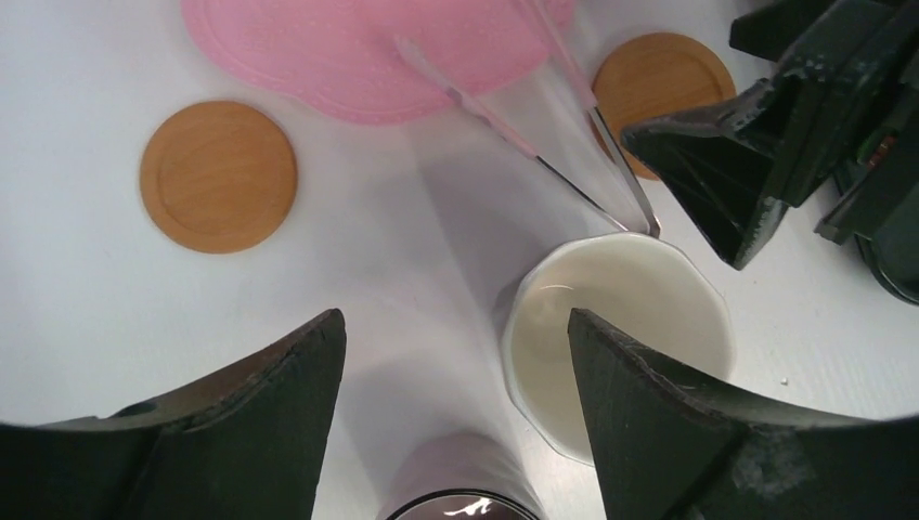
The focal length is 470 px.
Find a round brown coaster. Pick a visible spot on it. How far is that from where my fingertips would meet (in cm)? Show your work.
Where the fingertips would meet: pixel (456, 317), depth ≈ 14.9 cm
Round brown coaster: pixel (218, 165), depth ≈ 26.9 cm
Forward = object depth - fingertip depth = 26.9 - 14.9 = 12.0 cm
Right of the fingertips ≈ -14.0 cm
Down from the fingertips ≈ -7.4 cm
Distance = √(forward² + right² + down²) = √(12.0² + (-14.0)² + (-7.4)²) = 19.9 cm
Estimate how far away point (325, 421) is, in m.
0.125
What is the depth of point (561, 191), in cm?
27.9
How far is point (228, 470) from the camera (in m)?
0.074
